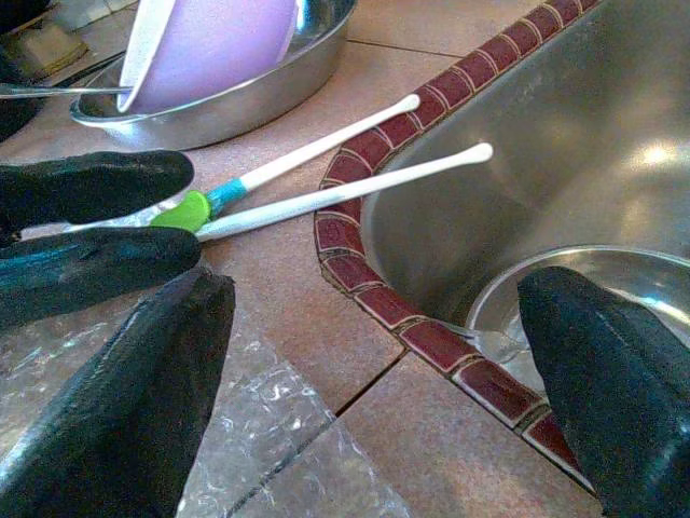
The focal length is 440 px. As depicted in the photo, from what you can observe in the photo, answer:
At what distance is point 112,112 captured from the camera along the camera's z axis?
0.248 metres

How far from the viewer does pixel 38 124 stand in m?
0.362

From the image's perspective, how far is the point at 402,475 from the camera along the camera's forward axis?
0.091 metres

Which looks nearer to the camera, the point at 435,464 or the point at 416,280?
the point at 435,464

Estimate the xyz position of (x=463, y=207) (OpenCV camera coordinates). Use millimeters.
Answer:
(64, -25, 241)

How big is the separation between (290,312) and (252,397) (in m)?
0.028

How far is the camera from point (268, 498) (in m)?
0.096

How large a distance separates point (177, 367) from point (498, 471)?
0.065 m

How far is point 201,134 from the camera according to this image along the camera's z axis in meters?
0.222

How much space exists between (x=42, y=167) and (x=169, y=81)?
84 mm

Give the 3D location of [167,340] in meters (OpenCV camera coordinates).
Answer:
(-0.028, 0.013, 0.067)

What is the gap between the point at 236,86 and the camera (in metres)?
0.198

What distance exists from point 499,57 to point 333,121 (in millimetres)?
94

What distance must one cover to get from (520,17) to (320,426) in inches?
9.61

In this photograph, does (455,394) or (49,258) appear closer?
(455,394)

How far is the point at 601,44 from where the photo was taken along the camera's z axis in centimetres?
26.4

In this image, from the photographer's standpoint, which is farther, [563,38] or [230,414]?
[563,38]

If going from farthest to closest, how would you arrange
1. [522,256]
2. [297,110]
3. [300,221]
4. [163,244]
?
[522,256], [297,110], [300,221], [163,244]

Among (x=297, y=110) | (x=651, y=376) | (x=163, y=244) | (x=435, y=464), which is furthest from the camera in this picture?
(x=297, y=110)

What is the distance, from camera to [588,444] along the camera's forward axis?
75mm

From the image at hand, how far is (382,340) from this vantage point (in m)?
0.117

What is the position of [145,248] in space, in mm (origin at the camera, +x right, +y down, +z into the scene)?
(-64, -1, 136)

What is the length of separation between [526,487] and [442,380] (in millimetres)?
28
